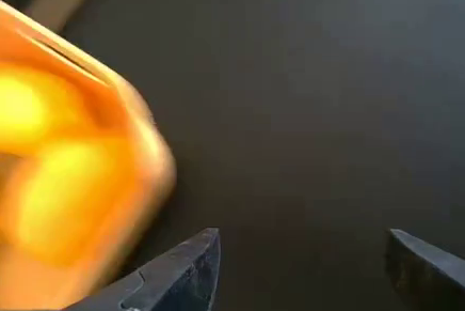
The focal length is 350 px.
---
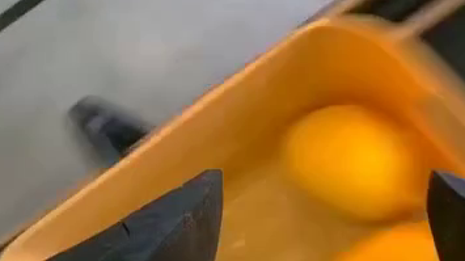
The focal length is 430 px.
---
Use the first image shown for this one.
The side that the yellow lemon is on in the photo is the left.
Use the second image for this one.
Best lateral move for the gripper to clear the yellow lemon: left.
